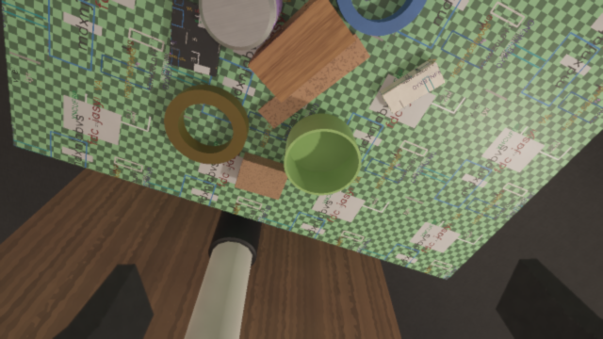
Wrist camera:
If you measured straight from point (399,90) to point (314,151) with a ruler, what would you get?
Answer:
14.9 cm
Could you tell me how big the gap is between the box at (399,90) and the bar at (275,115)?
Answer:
4.9 cm
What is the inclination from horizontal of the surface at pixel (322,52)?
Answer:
0 degrees
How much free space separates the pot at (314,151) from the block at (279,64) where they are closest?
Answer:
5.6 cm
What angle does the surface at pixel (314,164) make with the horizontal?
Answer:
0 degrees
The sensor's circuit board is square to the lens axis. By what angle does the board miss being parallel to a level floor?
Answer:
32 degrees
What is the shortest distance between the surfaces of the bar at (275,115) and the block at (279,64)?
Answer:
0.7 cm
